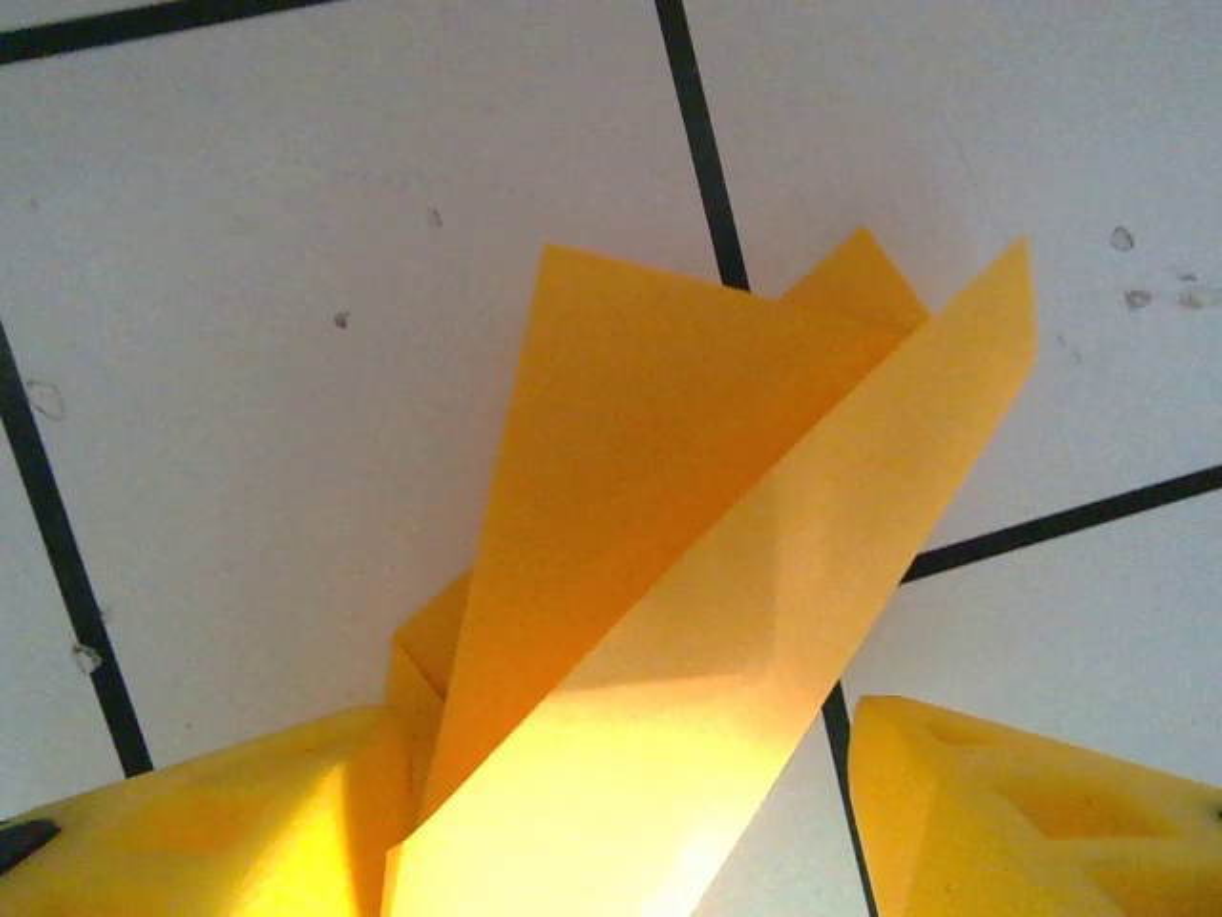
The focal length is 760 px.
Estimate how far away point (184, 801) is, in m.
0.071
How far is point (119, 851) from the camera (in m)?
0.062
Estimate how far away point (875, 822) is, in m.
0.086
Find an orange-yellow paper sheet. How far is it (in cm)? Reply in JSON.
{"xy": [728, 472], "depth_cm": 10.1}
